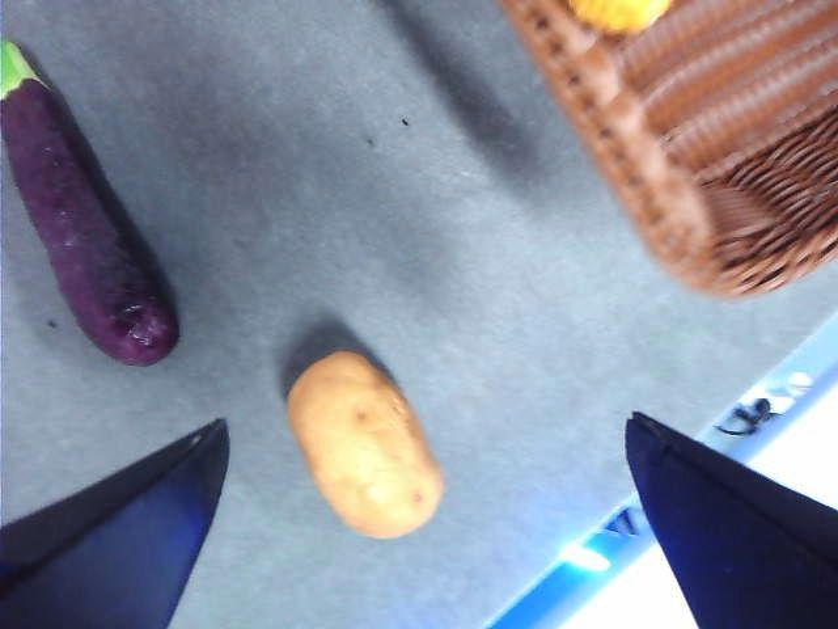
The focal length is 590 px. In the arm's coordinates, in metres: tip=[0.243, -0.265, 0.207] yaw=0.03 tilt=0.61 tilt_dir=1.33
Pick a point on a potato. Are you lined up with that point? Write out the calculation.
Potato: at (365, 444)
Where the gripper would land if lowered straight down: (372, 444)
Gap right in the picture ≈ -0.003 m
Gap up in the picture ≈ -0.001 m
Picture right, in the arm's axes = (cos(yaw), sin(yaw)) = (cos(0.03), sin(0.03)) = (1.000, 0.030)
Picture up, in the arm's axes = (-sin(yaw), cos(yaw)) = (-0.030, 1.000)
Move = gap right · picture right + gap up · picture up = -0.003 · (1.000, 0.030) + (-0.001) · (-0.030, 1.000) = (-0.003, -0.001) m
Target = tip + move = (0.243, -0.265) + (-0.003, -0.001) = (0.240, -0.266) m
Length of the move = √((-0.003)² + (-0.001)²) = 0.003 m
Lined up (within 0.02 m)? 0.003 < 0.02, so yes
